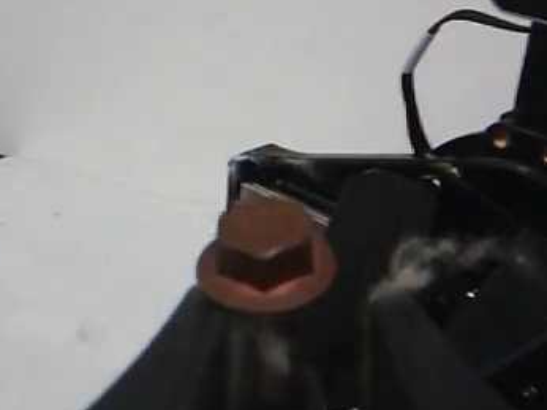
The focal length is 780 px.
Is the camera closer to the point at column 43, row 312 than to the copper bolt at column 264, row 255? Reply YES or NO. NO
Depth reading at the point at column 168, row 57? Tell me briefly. The depth is 65.9 cm.
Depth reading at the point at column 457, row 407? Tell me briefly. Roughly 8.5 cm.
